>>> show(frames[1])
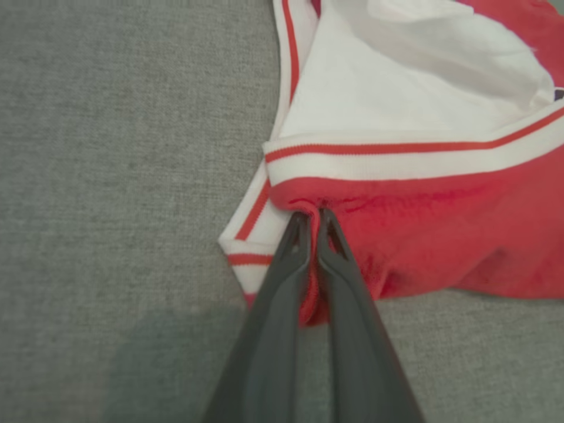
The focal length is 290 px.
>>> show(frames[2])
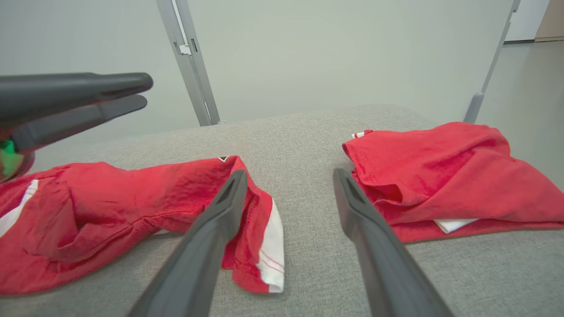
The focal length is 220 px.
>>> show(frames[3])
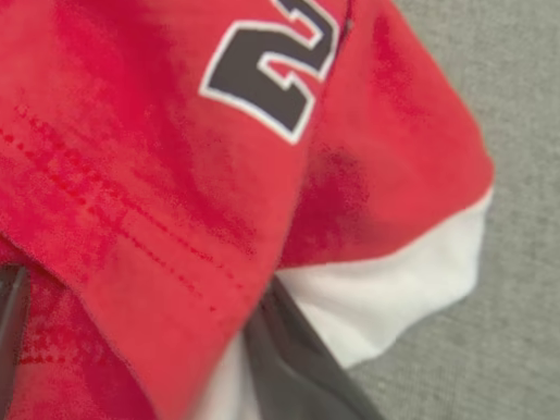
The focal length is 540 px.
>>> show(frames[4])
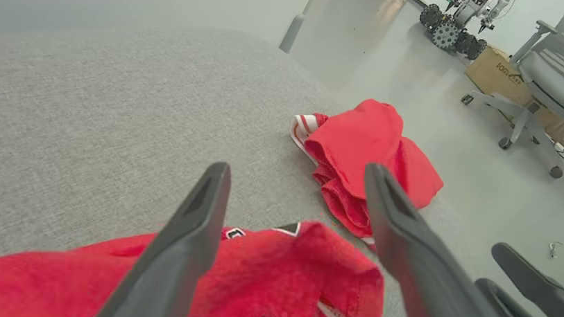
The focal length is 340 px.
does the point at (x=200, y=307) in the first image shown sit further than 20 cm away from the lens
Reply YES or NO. NO
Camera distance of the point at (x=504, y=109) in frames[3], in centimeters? 12.1 cm
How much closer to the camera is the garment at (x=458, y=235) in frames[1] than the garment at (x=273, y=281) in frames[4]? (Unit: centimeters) 7.2 cm
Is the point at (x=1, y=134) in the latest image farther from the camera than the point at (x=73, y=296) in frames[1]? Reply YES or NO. YES
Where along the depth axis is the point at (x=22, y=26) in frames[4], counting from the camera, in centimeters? 54.2 cm
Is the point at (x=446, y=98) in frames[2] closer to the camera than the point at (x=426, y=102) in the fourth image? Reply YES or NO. YES
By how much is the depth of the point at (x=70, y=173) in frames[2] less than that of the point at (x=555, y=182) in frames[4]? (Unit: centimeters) 176.3 cm
